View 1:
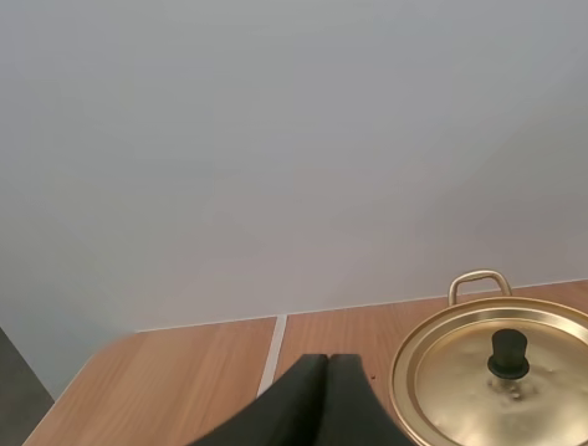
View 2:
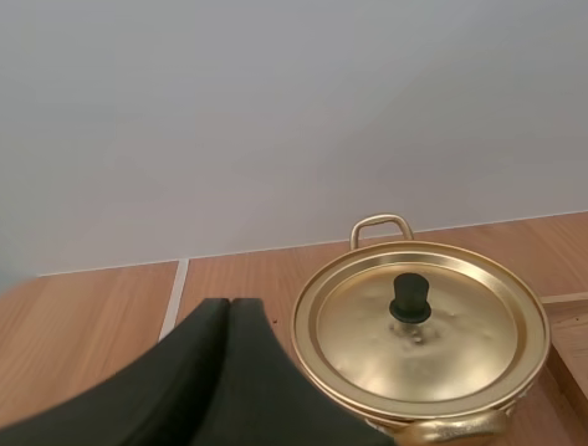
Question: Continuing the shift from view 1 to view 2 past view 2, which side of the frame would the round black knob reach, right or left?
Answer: left

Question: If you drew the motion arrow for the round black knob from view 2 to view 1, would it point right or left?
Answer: right

